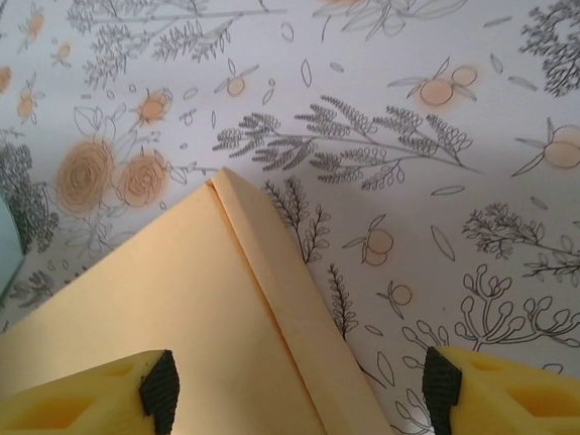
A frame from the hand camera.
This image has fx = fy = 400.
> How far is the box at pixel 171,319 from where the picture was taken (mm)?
roughly 122 millimeters
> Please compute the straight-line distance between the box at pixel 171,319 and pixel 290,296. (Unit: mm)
roughly 38 millimeters
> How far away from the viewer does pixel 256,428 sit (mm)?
roughly 104 millimeters
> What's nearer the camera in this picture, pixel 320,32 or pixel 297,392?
pixel 297,392
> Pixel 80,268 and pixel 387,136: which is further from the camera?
pixel 80,268
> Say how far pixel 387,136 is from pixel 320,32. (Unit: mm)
roughly 60 millimeters
